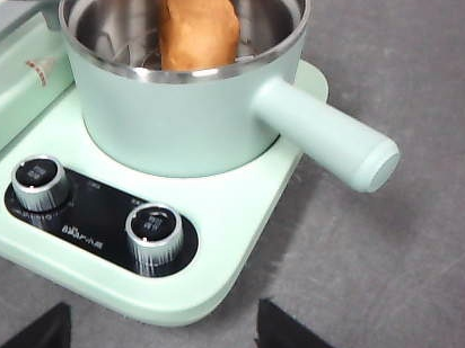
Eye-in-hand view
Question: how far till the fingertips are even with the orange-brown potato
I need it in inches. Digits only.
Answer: 8.9

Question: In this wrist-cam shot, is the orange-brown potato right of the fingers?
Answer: yes

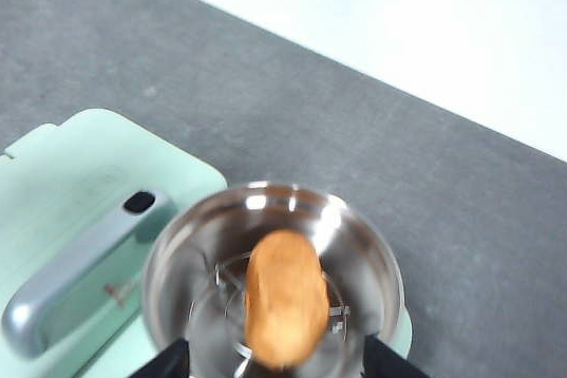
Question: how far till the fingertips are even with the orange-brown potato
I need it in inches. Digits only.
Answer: 5.8

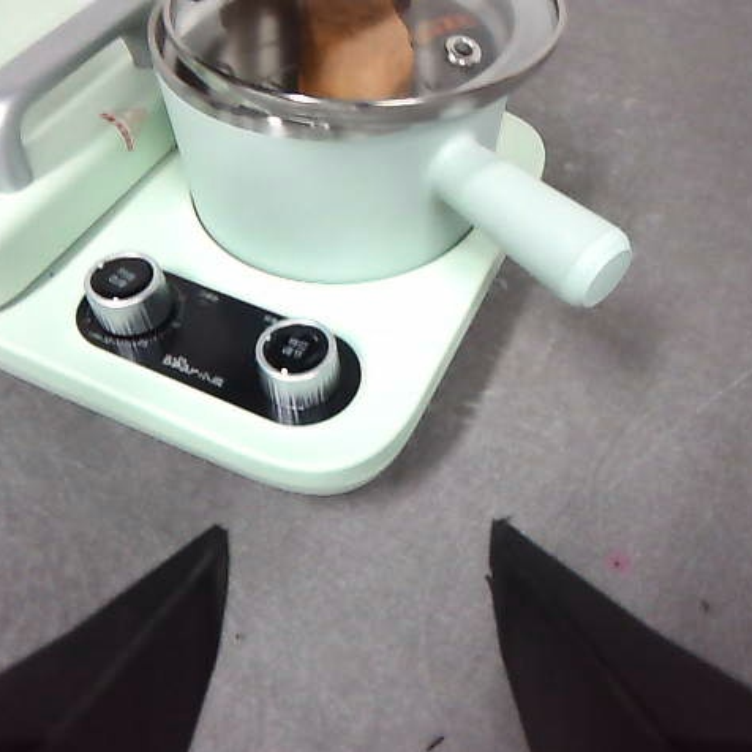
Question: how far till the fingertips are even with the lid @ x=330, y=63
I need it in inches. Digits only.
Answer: 8.8

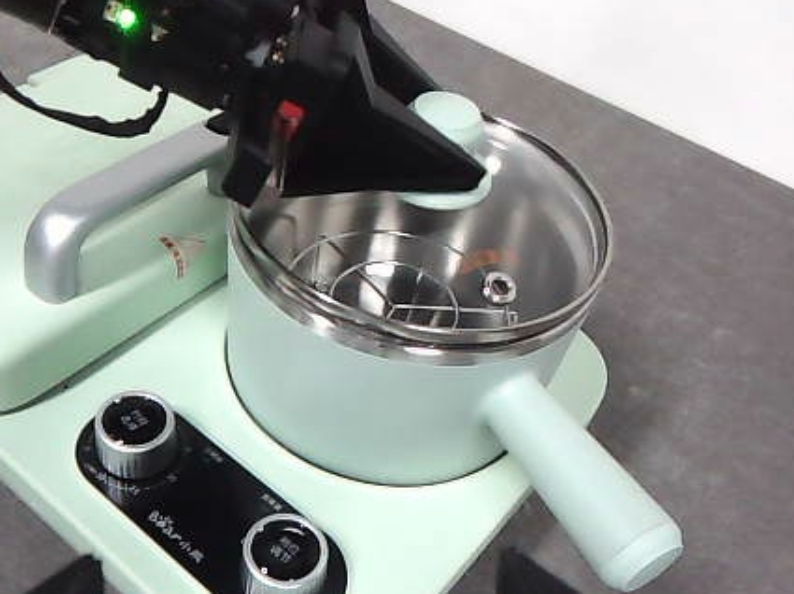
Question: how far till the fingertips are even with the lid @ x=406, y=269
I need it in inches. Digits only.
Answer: 11.4

